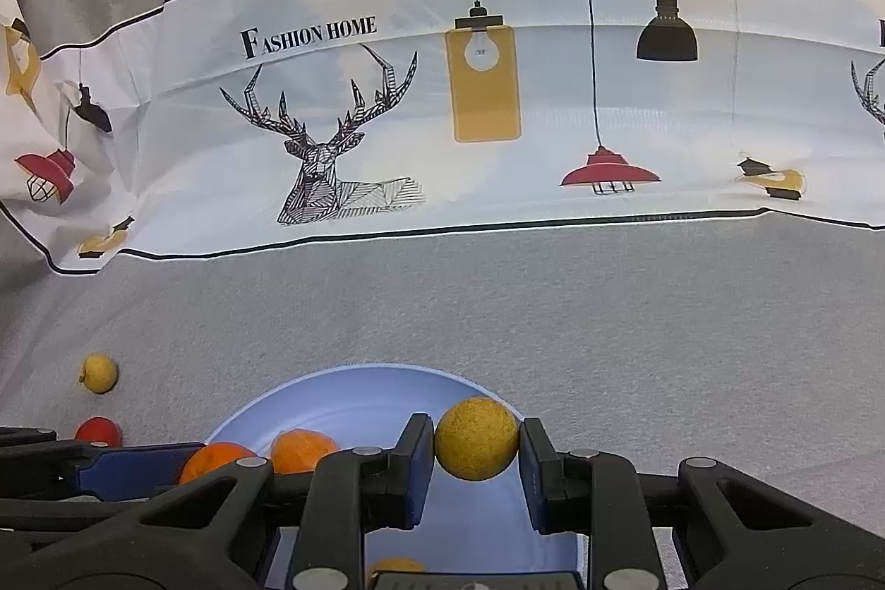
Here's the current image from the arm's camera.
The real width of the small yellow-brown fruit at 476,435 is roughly 2.4 cm.
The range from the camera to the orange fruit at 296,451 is 23.3 cm.
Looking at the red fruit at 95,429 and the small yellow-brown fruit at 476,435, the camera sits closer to the small yellow-brown fruit.
